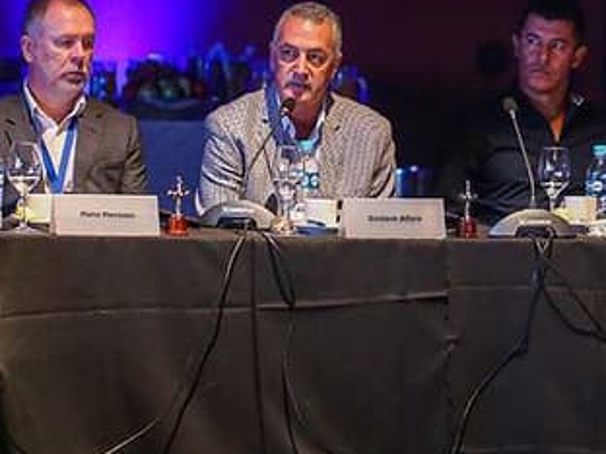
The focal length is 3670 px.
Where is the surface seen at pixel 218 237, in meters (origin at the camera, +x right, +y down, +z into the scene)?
(-0.17, 0.02, 7.28)

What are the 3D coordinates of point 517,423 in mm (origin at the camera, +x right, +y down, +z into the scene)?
(440, 404, 7540)

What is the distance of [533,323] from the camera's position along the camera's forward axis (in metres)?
7.51

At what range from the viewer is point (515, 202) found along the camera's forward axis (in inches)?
359

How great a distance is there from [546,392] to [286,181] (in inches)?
30.9

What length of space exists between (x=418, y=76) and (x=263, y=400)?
21.0 ft

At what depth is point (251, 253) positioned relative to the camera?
7284 millimetres

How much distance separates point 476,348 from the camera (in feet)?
24.6

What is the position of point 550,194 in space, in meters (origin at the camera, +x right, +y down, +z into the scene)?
(0.55, -0.07, 8.16)

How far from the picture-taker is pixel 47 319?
7.08 meters

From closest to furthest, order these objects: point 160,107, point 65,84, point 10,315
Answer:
point 10,315
point 65,84
point 160,107

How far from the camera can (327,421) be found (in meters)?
7.41

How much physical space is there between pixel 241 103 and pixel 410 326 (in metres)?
1.34

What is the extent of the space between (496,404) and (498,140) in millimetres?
1813

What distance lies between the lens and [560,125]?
30.6 ft

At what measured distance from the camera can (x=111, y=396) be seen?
7172 mm

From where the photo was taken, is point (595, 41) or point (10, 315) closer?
point (10, 315)

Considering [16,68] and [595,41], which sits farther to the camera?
[595,41]

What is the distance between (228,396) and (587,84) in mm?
6673

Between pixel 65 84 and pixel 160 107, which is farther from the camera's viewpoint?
pixel 160 107

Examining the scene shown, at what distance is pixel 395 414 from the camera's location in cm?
747

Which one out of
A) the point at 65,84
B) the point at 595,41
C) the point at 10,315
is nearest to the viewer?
the point at 10,315

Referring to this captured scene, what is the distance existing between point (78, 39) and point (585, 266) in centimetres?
149
